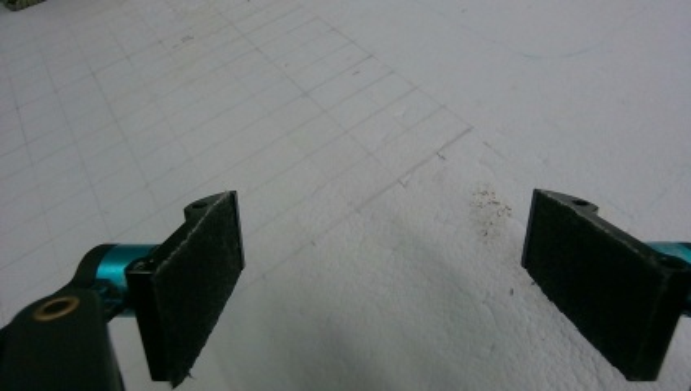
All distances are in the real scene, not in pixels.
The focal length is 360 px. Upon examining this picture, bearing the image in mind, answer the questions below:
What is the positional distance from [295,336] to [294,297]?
0.57 inches

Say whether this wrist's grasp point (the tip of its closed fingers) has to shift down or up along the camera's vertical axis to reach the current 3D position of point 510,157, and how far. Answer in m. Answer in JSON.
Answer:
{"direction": "up", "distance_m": 0.024}

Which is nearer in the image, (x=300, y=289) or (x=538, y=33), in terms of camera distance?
(x=300, y=289)

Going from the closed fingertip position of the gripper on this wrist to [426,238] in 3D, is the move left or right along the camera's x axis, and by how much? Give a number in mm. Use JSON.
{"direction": "right", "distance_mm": 24}

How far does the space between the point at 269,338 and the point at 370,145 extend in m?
0.096

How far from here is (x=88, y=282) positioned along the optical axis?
0.219ft

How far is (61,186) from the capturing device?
0.589 ft

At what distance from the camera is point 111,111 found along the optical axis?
0.683 ft

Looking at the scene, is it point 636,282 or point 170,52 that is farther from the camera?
point 170,52

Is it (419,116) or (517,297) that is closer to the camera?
(517,297)

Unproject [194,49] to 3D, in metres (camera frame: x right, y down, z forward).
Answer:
(-0.100, -0.096, 0.234)

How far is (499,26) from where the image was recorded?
21.3 cm

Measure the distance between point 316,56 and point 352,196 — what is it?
10.6 centimetres

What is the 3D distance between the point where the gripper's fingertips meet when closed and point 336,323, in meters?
0.045

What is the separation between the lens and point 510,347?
0.387ft

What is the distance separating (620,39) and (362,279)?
0.198 metres

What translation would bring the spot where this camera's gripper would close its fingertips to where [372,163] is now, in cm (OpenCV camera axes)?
(0.4, -2.1, 5.4)

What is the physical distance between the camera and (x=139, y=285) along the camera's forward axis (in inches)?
2.37

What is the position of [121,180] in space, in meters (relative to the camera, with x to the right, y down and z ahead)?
(-0.113, -0.008, 0.178)

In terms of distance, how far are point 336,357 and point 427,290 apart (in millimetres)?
41

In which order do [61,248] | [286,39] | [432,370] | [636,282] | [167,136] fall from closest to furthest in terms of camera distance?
[636,282] → [432,370] → [61,248] → [167,136] → [286,39]

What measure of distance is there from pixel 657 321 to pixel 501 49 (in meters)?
0.179

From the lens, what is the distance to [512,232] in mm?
140

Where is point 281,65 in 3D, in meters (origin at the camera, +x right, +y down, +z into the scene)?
(-0.039, -0.078, 0.214)

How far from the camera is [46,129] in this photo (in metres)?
0.206

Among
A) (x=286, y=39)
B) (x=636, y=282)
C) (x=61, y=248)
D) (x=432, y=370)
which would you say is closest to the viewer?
(x=636, y=282)

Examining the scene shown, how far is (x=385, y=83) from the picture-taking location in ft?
0.642
